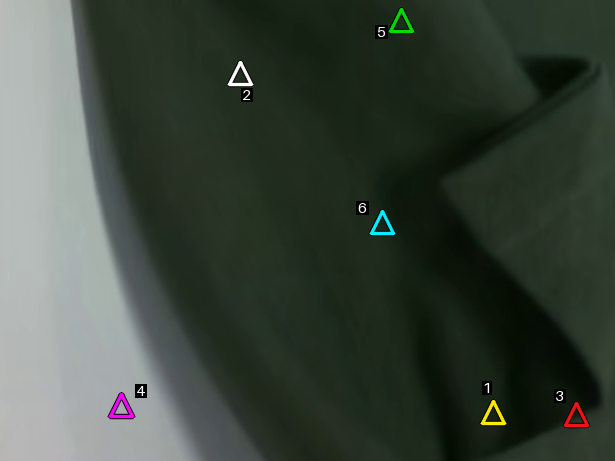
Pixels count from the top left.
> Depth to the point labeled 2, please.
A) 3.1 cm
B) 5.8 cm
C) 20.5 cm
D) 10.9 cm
C)
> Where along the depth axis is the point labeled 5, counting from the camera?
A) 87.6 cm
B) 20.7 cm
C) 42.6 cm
B)
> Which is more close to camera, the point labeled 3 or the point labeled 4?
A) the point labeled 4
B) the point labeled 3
A)
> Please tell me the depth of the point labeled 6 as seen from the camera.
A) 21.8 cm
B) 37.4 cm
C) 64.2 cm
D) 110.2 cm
A)
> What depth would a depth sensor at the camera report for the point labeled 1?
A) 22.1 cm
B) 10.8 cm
A)
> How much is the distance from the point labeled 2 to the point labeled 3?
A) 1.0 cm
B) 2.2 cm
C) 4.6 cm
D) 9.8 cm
D)
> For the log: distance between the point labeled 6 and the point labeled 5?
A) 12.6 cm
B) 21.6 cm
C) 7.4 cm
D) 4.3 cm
D)
